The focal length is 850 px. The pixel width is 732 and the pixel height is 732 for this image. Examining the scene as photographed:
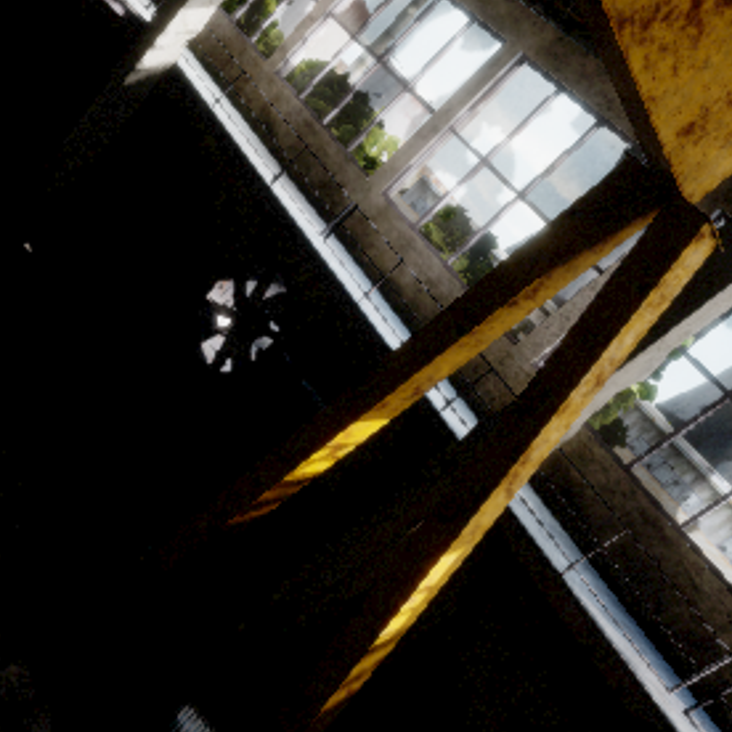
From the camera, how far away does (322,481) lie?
12546 millimetres

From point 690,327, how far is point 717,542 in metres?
48.2

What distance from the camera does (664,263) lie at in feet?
20.5

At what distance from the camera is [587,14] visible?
5.18 m

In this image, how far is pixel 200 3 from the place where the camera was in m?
13.4

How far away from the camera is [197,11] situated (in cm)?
1350

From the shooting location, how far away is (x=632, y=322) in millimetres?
6313

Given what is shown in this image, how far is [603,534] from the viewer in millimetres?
10376

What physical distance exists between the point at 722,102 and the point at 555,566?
12.7 feet

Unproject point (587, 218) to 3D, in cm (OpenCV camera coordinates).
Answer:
(145, -94, 669)

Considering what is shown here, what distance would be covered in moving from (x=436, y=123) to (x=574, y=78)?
1976 mm

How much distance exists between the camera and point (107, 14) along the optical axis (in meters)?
20.7

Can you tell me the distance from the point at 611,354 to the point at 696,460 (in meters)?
52.2

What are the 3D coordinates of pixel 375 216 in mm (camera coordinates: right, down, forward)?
(0, -2182, 14057)

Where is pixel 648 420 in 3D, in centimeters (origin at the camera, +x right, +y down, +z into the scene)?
(1651, 394, 5663)

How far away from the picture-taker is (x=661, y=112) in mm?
5846
